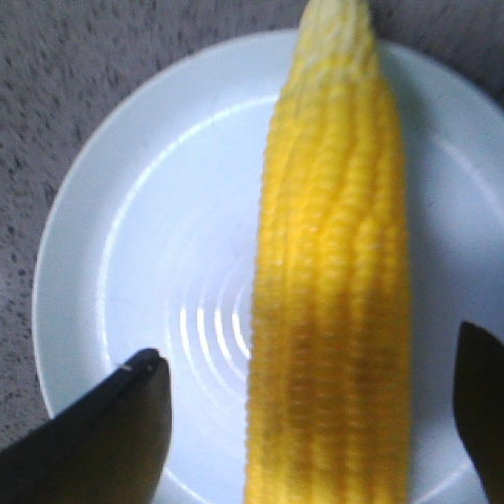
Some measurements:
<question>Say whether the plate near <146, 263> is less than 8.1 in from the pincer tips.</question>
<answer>yes</answer>
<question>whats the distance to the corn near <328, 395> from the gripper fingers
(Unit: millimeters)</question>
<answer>Around 17 mm to the corn near <328, 395>.</answer>
